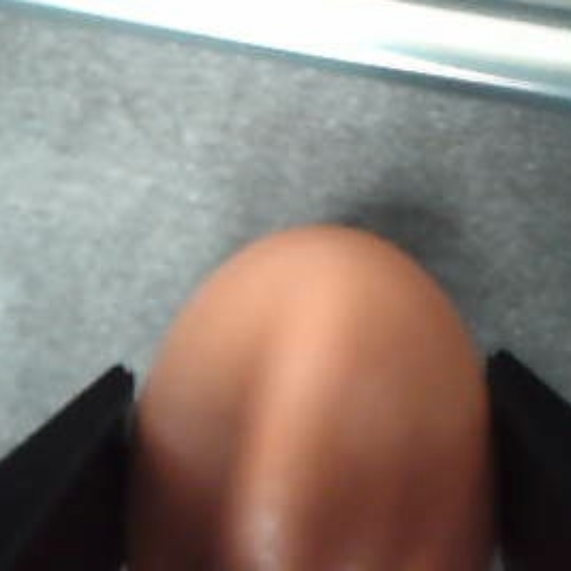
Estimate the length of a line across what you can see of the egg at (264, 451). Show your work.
True size ≈ 3.7 cm
Endpoints: (133, 451), (490, 451)
Size in pixels = 490 − 133 = 357 px
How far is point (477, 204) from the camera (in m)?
0.142
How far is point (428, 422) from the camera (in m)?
0.095
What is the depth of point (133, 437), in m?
0.104
